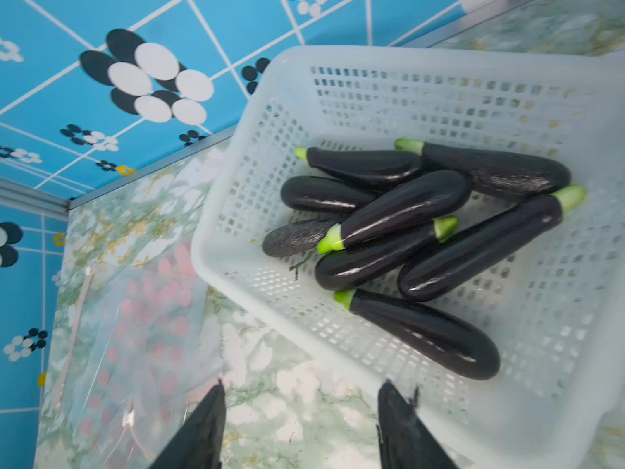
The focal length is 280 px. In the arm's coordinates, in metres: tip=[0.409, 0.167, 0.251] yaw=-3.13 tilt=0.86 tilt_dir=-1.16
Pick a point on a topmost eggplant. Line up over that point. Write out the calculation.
Topmost eggplant: at (511, 176)
Where the gripper would land: (370, 366)
Offset right in the picture ≈ 0.129 m
Offset up in the picture ≈ 0.151 m
Picture right, in the arm's axes = (cos(yaw), sin(yaw)) = (cos(-3.13), sin(-3.13)) = (-1.000, -0.012)
Picture up, in the arm's axes = (-sin(yaw), cos(yaw)) = (0.012, -1.000)
Move = offset right * picture right + offset up * picture up = 0.129 * (-1.000, -0.012) + 0.151 * (0.012, -1.000) = (-0.127, -0.153) m
New position = tip + move = (0.409, 0.167) + (-0.127, -0.153) = (0.282, 0.014) m
Distance to move = sqrt((-0.127)^2 + (-0.153)^2) = 0.199 m
Lined up to begin with (within 0.02 m)? 0.199 >= 0.02, so no
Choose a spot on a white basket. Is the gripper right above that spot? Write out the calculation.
White basket: at (560, 305)
Where the gripper would land: (370, 366)
Offset right in the picture ≈ 0.140 m
Offset up in the picture ≈ 0.042 m
Picture right, in the arm's axes = (cos(yaw), sin(yaw)) = (cos(-3.13), sin(-3.13)) = (-1.000, -0.012)
Picture up, in the arm's axes = (-sin(yaw), cos(yaw)) = (0.012, -1.000)
Move = offset right * picture right + offset up * picture up = 0.140 * (-1.000, -0.012) + 0.042 * (0.012, -1.000) = (-0.139, -0.044) m
New position = tip + move = (0.409, 0.167) + (-0.139, -0.044) = (0.270, 0.123) m
Distance to move = sqrt((-0.139)^2 + (-0.044)^2) = 0.146 m
Lined up (within 0.02 m)? 0.146 >= 0.02, so no
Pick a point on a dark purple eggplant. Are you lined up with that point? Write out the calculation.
Dark purple eggplant: at (433, 195)
Where the gripper would land: (370, 366)
Offset right in the picture ≈ 0.065 m
Offset up in the picture ≈ 0.143 m
Picture right, in the arm's axes = (cos(yaw), sin(yaw)) = (cos(-3.13), sin(-3.13)) = (-1.000, -0.012)
Picture up, in the arm's axes = (-sin(yaw), cos(yaw)) = (0.012, -1.000)
Move = offset right * picture right + offset up * picture up = 0.065 * (-1.000, -0.012) + 0.143 * (0.012, -1.000) = (-0.063, -0.144) m
New position = tip + move = (0.409, 0.167) + (-0.063, -0.144) = (0.346, 0.023) m
Distance to move = sqrt((-0.063)^2 + (-0.144)^2) = 0.157 m
Lined up (within 0.02 m)? 0.157 >= 0.02, so no
